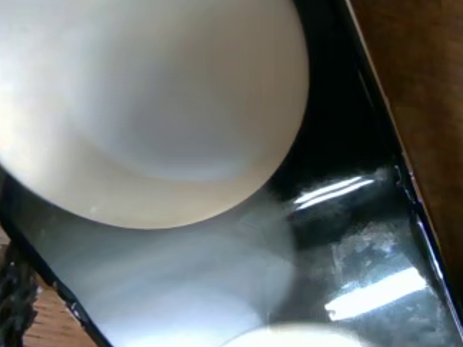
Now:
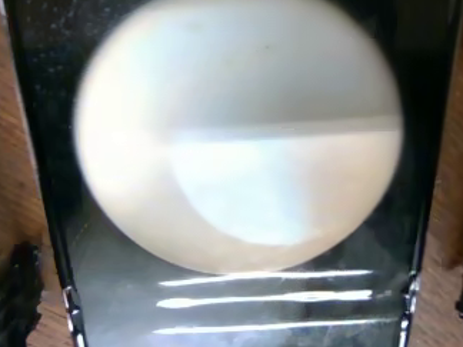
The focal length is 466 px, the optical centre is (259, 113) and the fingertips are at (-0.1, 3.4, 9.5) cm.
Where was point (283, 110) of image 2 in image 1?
[155, 25]
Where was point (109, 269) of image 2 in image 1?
[82, 254]
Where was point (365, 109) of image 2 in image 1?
out of view
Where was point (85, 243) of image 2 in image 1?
[46, 235]
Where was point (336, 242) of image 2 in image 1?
[286, 148]
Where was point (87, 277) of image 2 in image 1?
[67, 268]
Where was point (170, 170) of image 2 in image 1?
[74, 130]
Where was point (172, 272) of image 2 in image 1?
[139, 238]
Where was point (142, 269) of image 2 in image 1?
[110, 244]
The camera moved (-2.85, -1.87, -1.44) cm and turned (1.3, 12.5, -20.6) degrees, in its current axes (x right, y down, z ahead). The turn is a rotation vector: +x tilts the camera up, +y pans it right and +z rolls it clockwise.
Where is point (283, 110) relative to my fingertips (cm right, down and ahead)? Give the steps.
Match in image 1: (155, 25)
Lens distortion: small
Without the rotation = (155, 25) rotated by (-1.3, -12.5, 20.6) degrees = (84, -22)
Shift in x = 84 - 283 = -199 px
Pixels from centre = 84 - 259 = -175 px
Depth = (focal length * move right - pixels from centre * move ahead) / shift = (466 * (-2.85) - (-175) * (-1.44)) / (-199) = (-1328.1 - 252) / (-199) = -1580.1 / (-199) = 7.9 cm
Right of the camera = (x - centre x) * depth / focal length = (283 - 259) * 7.9 / 466 = 0.4 cm
Down from the camera = (y - centre y) * depth / focal length = (110 - 113) * 7.9 / 466 = -0.1 cm
From the fingertips = (right, down, depth) - fingertips = (0.4, -0.1, 7.9) - (-0.1, 3.4, 9.5) = (0.5, -3.5, -1.6) cm
Would the fingertips close on that exact spot? no
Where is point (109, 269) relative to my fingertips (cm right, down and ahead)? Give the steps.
Match in image 1: (82, 254)
Lens distortion: small
Without the rotation = (82, 254) rotated by (-1.3, -12.5, 20.6) degrees = (-95, 184)
Shift in x = -95 - 109 = -204 px
Pixels from centre = -95 - 259 = -354 px
Depth = (focal length * move right - pixels from centre * move ahead) / shift = (466 * (-2.85) - (-354) * (-1.44)) / (-204) = (-1328.1 - 509.76) / (-204) = -1837.86 / (-204) = 9.0 cm
Right of the camera = (x - centre x) * depth / focal length = (109 - 259) * 9.0 / 466 = -2.9 cm
Down from the camera = (y - centre y) * depth / focal length = (269 - 113) * 9.0 / 466 = 3.0 cm
From the fingertips = (right, down, depth) - fingertips = (-2.9, 3.0, 9.0) - (-0.1, 3.4, 9.5) = (-2.8, -0.4, -0.5) cm
Would the fingertips close on that exact spot? maybe
